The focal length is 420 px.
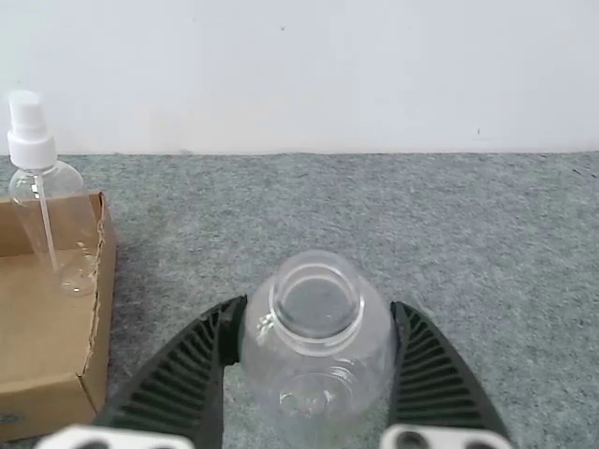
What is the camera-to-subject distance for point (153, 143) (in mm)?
499

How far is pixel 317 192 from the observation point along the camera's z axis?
0.470 meters

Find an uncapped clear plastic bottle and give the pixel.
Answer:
[316,347]

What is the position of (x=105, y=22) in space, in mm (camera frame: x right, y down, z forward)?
(-195, -195, 407)

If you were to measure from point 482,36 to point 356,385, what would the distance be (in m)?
0.465

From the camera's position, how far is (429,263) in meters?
0.407

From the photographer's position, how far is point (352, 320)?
0.113 m

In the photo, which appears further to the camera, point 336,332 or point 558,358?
point 558,358

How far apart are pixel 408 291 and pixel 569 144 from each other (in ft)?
1.270

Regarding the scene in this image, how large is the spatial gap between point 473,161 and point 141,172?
0.414 metres

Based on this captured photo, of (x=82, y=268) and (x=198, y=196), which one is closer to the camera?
(x=82, y=268)

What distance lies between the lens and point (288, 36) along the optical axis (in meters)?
0.435

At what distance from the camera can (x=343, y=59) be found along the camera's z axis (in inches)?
18.09

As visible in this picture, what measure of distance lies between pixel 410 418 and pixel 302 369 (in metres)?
0.037

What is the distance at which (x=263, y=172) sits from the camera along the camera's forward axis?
48.8cm

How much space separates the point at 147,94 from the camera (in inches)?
18.09

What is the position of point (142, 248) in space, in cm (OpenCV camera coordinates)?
(-14.8, 2.0, 37.9)

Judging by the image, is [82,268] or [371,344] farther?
[82,268]
